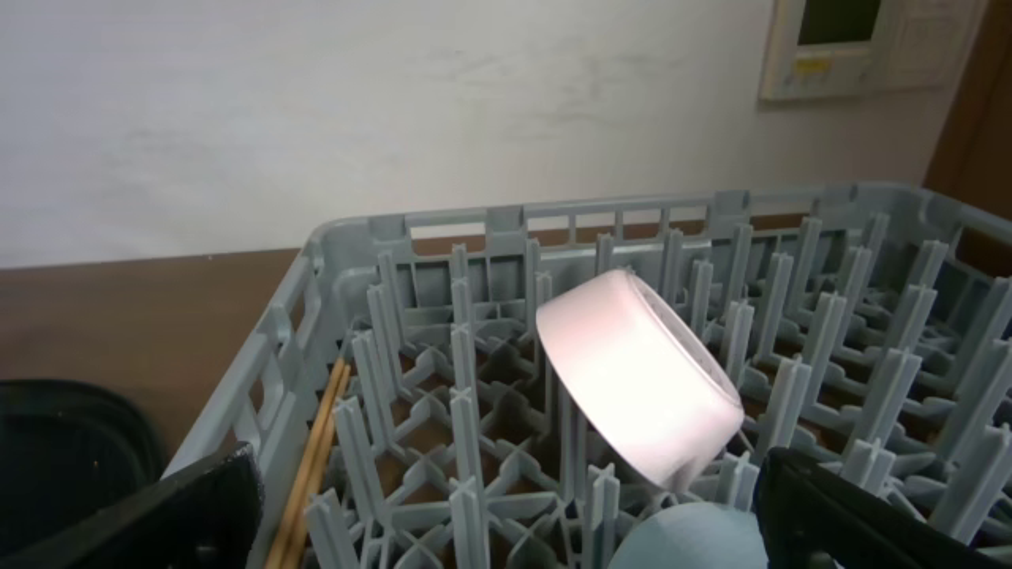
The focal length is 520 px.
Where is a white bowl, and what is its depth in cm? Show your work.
Pixel: (641, 373)
Endpoints: (570, 291), (709, 459)
Apparent span = √((709 - 570)² + (459 - 291)²) = 218 px
Actual span ≈ 10.0 cm
Distance from the camera = focal length × actual span / apparent span = 520 × 10.0 / 218 = 23.9 cm
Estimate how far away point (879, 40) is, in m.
0.556
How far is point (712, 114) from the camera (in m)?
0.589
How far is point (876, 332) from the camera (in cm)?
37.6
